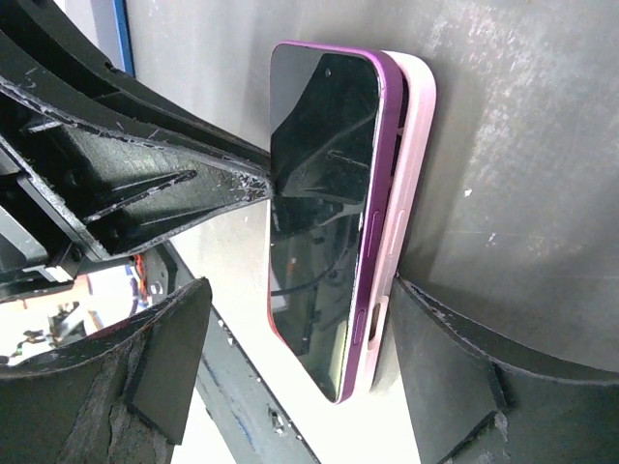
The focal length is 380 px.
- I need to center on the phone case seen at (388,72). Shift left or right?
- right
- How far forward is the phone case seen at (388,72), measured from the fingertips along where the gripper points?
- 0.023 metres
